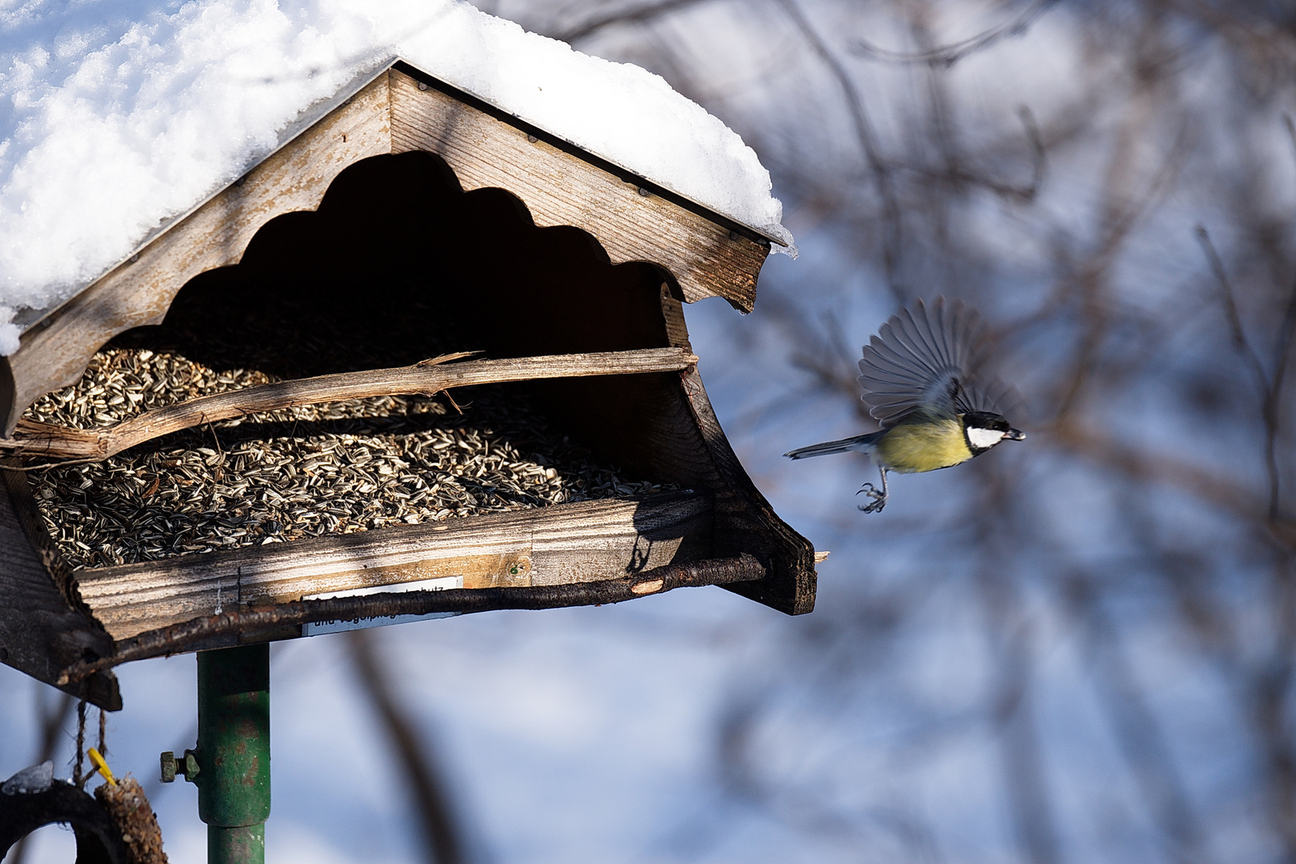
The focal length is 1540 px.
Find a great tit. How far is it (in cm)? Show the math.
Position in the image: (924, 395)
Opposite edges: (862, 510), (974, 310)
Apparent size = √((974 − 862)² + (510 − 310)²) = 229 px
True size ≈ 14.0 cm
Distance from the camera = focal length × true size ÷ apparent size = 1540 × 14.0 ÷ 229 = 94.1 cm
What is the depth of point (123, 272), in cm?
74.0
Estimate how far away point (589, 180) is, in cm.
84.2
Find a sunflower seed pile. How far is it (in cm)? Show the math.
Position in the image: (292, 462)
Opposite edges: (33, 473), (650, 483)
Apparent size = √((650 − 33)² + (483 − 473)²) = 617 px
True size ≈ 37.8 cm
Distance from the camera = focal length × true size ÷ apparent size = 1540 × 37.8 ÷ 617 = 94.3 cm
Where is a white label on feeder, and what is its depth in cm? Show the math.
Position in the image: (386, 618)
Opposite edges: (302, 625), (463, 586)
Apparent size = √((463 − 302)² + (625 − 586)²) = 166 px
True size ≈ 8.8 cm
Distance from the camera = focal length × true size ÷ apparent size = 1540 × 8.8 ÷ 166 = 81.6 cm
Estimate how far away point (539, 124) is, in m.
0.82
